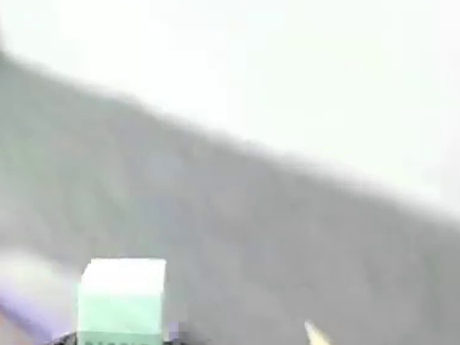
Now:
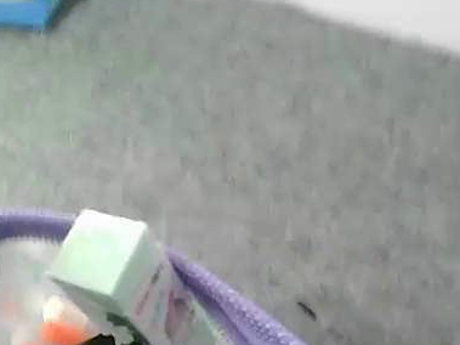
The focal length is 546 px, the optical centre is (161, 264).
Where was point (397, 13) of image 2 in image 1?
[211, 117]
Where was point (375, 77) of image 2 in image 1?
[195, 160]
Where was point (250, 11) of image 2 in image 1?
[103, 106]
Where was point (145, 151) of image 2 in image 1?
[5, 201]
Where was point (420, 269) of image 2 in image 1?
[220, 295]
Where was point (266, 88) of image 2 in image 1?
[111, 161]
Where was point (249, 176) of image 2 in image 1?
[93, 224]
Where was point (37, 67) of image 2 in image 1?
out of view
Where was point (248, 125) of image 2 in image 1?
[95, 187]
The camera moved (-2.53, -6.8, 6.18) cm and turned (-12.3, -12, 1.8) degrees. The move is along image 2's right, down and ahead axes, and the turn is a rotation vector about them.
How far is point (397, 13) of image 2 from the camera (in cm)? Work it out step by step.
Match in image 1: (211, 117)
Lens distortion: small
Corrected for the turn = (211, 117) rotated by (12.3, 12, -1.8) degrees = (334, -33)
Shift in x = 334 - 397 = -63 px
Pixels from centre = 334 - 161 = 173 px
Depth = (focal length * move right - pixels from centre * move ahead) / shift = (546 * (-2.53) - 173 * 6.18) / (-63) = (-1381.38 - 1069.14) / (-63) = -2450.52 / (-63) = 38.9 cm
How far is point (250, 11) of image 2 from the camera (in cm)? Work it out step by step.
Match in image 1: (103, 106)
Lens distortion: small
Corrected for the turn = (103, 106) rotated by (12.3, 12, -1.8) degrees = (211, -31)
Shift in y = -31 - 11 = -42 px
Pixels from centre = -31 - 264 = -295 px
Depth = (focal length * move down - pixels from centre * move ahead) / shift = (546 * (-6.8) - (-295) * 6.18) / (-42) = (-3712.8 - (-1823.1)) / (-42) = -1889.7 / (-42) = 45.0 cm
